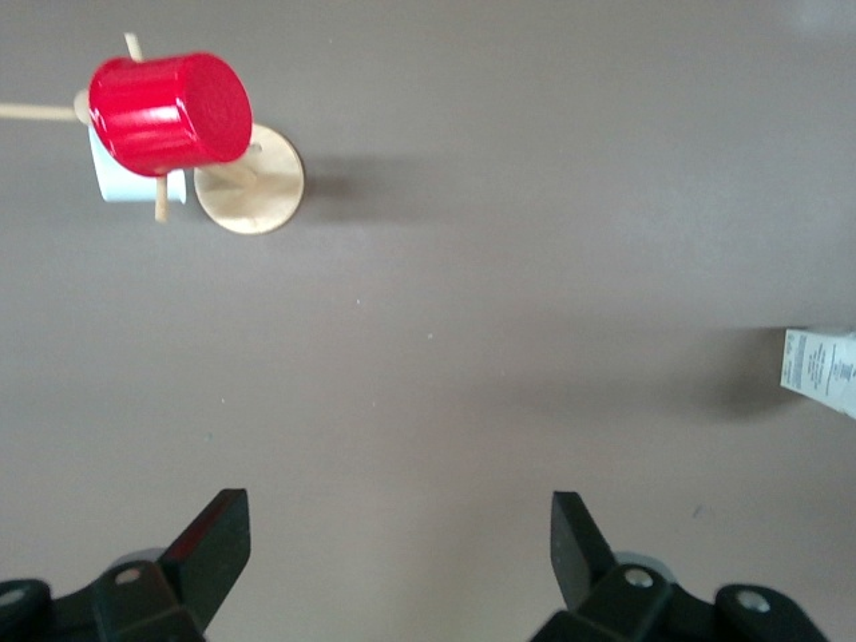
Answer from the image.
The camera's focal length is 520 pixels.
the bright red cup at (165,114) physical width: 6 centimetres
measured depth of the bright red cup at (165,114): 31 centimetres
